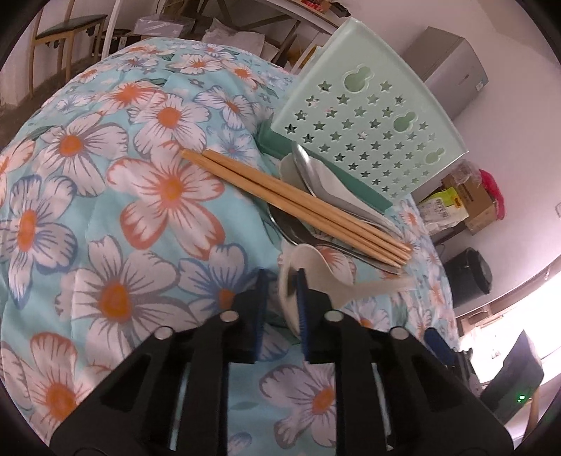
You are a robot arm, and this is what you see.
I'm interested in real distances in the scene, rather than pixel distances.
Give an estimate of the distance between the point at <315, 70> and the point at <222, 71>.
12.8cm
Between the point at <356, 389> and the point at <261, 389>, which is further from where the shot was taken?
The point at <261, 389>
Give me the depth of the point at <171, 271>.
9.0cm
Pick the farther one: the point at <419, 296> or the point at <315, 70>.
The point at <419, 296>
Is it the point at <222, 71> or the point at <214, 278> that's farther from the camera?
The point at <222, 71>
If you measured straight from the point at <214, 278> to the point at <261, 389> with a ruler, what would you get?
6.1cm
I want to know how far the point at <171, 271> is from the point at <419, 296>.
25.0cm
